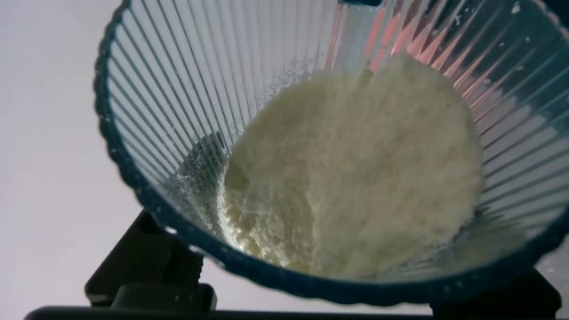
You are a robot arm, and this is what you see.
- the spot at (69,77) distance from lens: 0.331 m.
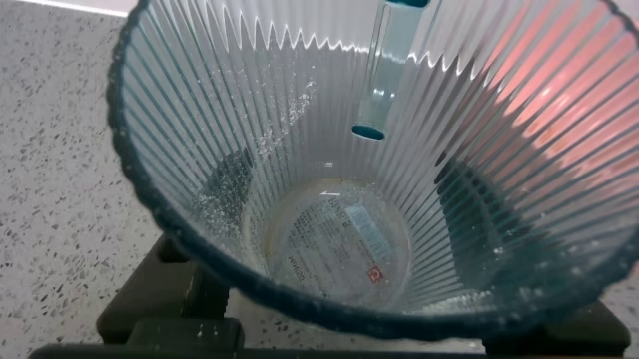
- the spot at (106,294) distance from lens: 0.166 m.
